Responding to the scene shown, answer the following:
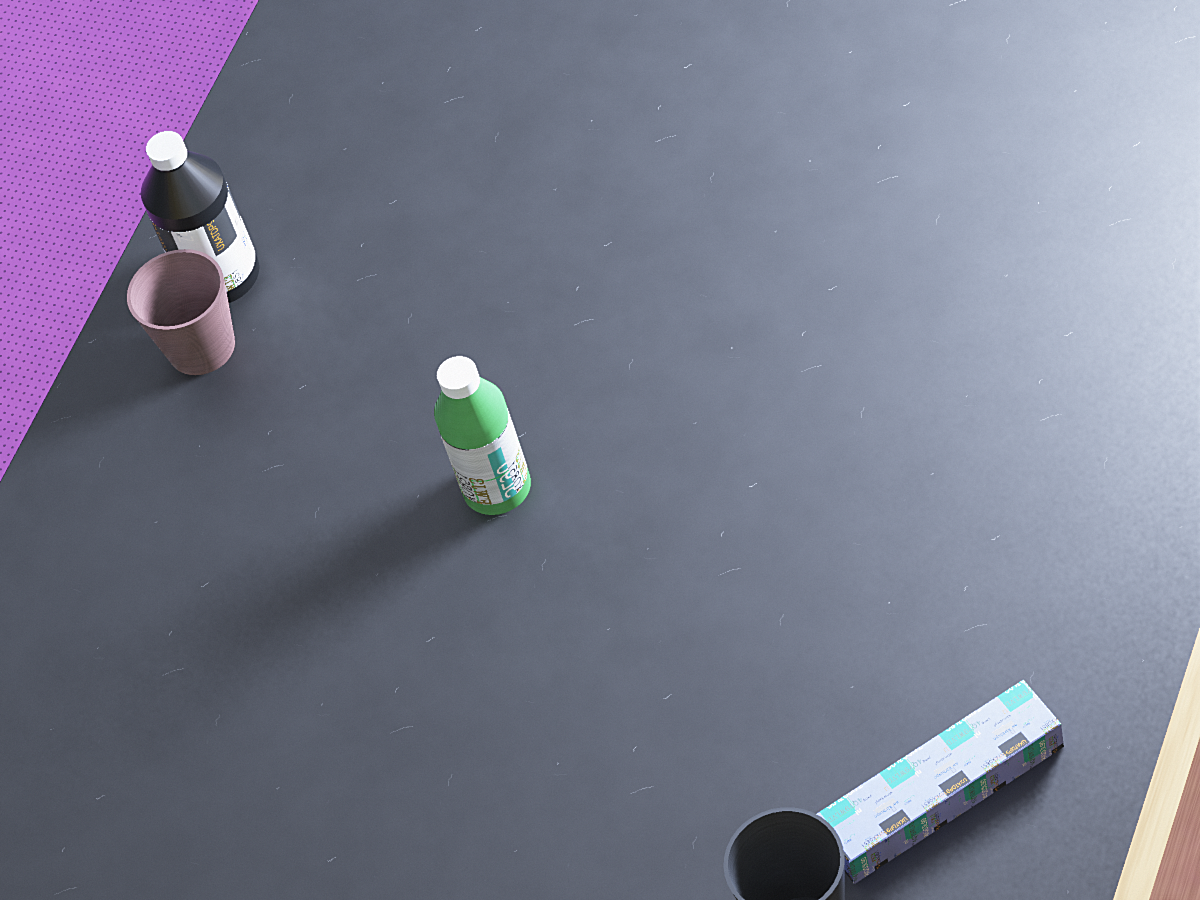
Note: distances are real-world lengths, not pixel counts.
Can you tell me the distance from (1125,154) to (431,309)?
0.580m

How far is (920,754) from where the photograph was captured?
8.042 feet

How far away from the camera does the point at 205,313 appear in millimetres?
2737

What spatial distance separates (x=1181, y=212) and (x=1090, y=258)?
8.4 centimetres

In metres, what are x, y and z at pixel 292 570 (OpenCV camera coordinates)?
(-0.242, 0.095, 2.679)

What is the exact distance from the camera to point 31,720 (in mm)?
2641

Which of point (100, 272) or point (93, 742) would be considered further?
point (100, 272)

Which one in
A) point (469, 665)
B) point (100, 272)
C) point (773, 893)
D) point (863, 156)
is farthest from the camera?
point (100, 272)

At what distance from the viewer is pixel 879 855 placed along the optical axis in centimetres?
243.1

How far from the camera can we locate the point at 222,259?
2.801 metres

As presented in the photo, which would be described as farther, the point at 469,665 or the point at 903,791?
the point at 469,665

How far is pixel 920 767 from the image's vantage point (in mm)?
2445

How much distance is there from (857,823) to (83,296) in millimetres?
1543

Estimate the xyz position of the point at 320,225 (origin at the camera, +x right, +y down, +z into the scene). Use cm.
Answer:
(-23.6, -18.9, 287.5)

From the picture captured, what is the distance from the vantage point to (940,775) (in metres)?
2.439

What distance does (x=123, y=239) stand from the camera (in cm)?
374.5

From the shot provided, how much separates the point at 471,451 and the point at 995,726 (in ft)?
1.497

